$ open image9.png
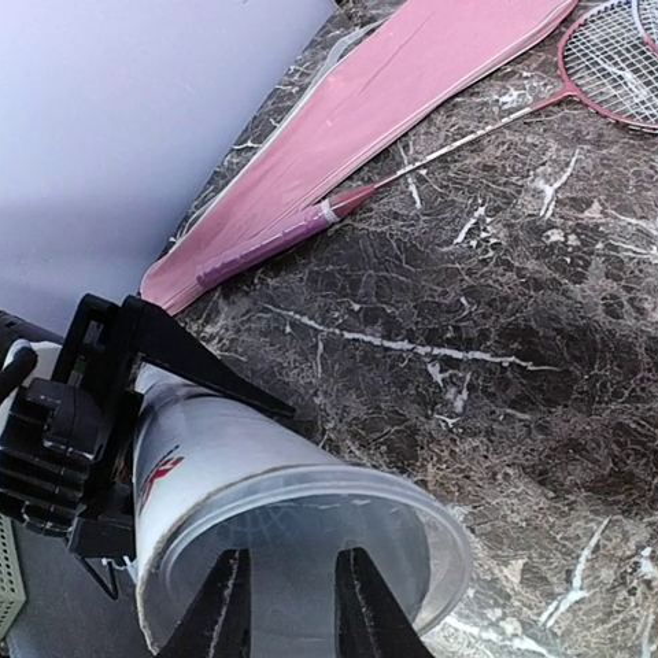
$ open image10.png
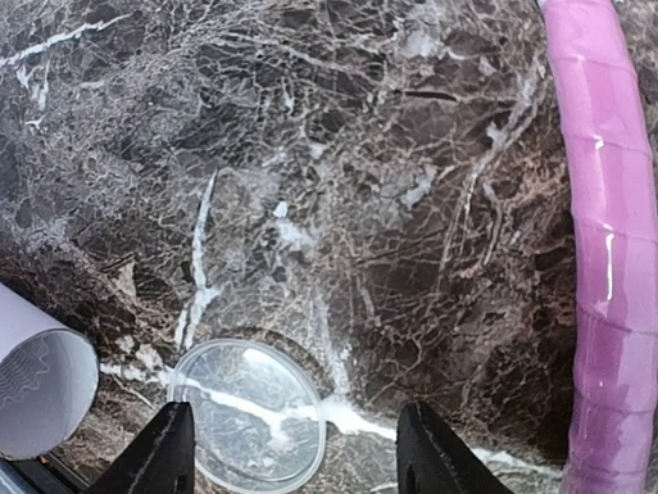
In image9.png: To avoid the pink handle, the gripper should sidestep right.
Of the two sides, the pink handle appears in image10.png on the right.
